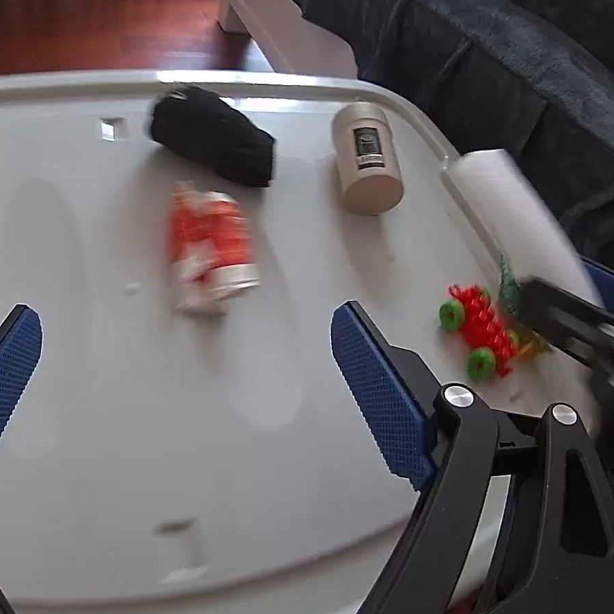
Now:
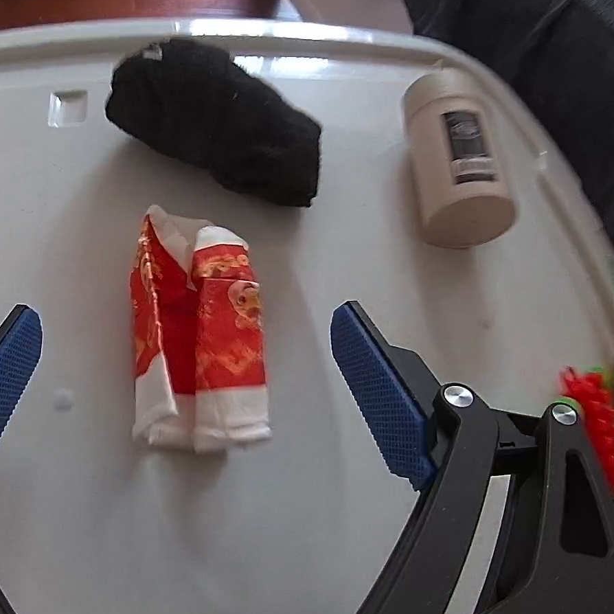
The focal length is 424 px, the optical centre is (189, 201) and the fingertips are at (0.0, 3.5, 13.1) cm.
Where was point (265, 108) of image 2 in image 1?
[241, 128]
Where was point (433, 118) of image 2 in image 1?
[349, 132]
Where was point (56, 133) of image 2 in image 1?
[109, 145]
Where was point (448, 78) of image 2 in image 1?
[362, 107]
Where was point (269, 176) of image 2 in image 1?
[245, 166]
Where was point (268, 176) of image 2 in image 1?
[244, 166]
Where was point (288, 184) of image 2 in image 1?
[255, 171]
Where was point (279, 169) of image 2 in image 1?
[250, 162]
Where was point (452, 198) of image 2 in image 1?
[356, 178]
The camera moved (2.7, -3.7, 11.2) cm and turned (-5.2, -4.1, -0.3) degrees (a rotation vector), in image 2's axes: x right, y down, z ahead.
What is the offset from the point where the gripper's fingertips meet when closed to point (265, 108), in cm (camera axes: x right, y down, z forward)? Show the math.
Match in image 1: (241, 128)
Lens distortion: too large to triangulate
Depth by eye: about 15.7 cm
Right of the camera = (x - centre x) * depth / focal length = (265 - 189) * 15.7 / 424 = 2.8 cm
Down from the camera = (y - centre y) * depth / focal length = (108 - 201) * 15.7 / 424 = -3.4 cm
From the fingertips = (right, down, depth) - fingertips = (2.8, -3.4, 15.7) - (0.0, 3.5, 13.1) = (2.8, -6.9, 2.6) cm
Between the fingers? no
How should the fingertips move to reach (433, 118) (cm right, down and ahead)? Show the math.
Match in image 1: (349, 132)
Lens distortion: too large to triangulate
Depth by eye: about 16.8 cm
Right of the camera: about 11.2 cm
Down from the camera: about -3.8 cm
From the fingertips = (right, down, depth) - fingertips = (11.2, -3.8, 16.8) - (0.0, 3.5, 13.1) = (11.2, -7.3, 3.7) cm
Between the fingers? no
